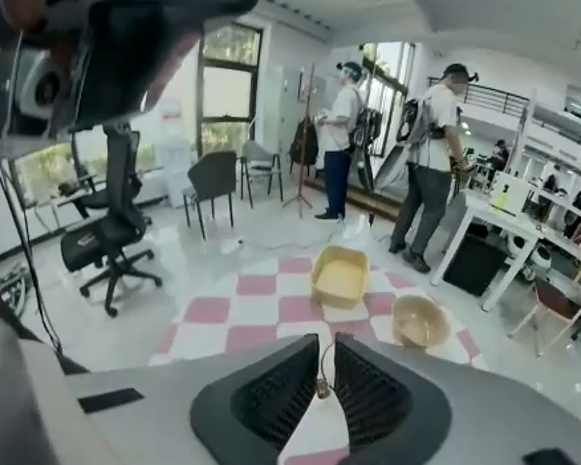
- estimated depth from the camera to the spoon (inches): not in frame
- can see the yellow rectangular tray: Y
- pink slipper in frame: N
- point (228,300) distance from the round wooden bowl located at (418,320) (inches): 16
